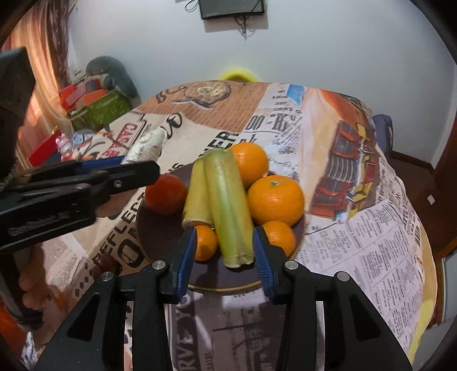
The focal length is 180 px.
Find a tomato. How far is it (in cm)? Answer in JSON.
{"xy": [166, 194], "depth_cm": 18.4}
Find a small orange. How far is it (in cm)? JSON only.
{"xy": [204, 243], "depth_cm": 14.8}
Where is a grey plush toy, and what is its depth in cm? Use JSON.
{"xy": [111, 74], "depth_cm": 100.0}
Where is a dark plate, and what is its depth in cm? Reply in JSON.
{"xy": [160, 228], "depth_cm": 18.7}
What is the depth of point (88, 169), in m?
0.115
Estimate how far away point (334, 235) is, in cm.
16.7
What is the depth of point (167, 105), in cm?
40.6
